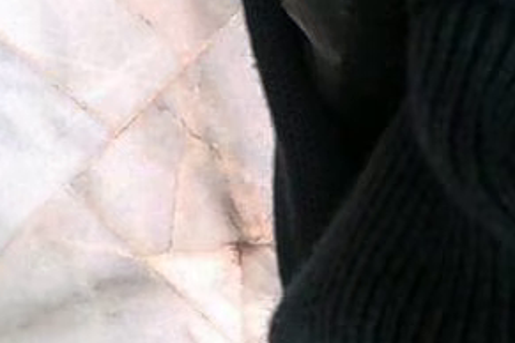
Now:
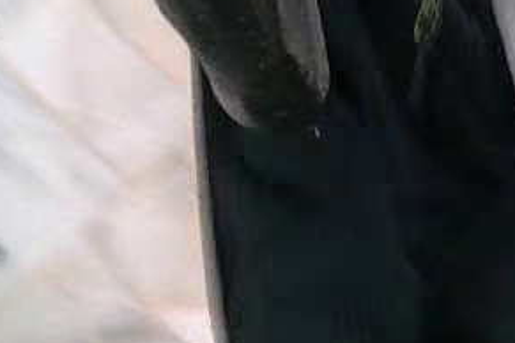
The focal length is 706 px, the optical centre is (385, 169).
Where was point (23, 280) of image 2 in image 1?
[11, 235]
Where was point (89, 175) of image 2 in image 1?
[70, 125]
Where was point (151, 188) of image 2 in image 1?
[135, 135]
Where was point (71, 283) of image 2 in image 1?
[60, 236]
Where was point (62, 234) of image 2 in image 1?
[47, 186]
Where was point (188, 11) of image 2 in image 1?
on the gripper
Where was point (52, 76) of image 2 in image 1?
[24, 24]
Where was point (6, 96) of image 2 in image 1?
out of view
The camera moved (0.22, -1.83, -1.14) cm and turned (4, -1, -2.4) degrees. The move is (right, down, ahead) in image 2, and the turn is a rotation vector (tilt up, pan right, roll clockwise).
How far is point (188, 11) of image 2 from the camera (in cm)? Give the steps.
In image 1: it moves with the camera, so can't triangulate
Depth by eye ≈ 6.6 cm
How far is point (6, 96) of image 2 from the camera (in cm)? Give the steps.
In image 1: out of view, so can't triangulate
Depth by eye ≈ 86.8 cm
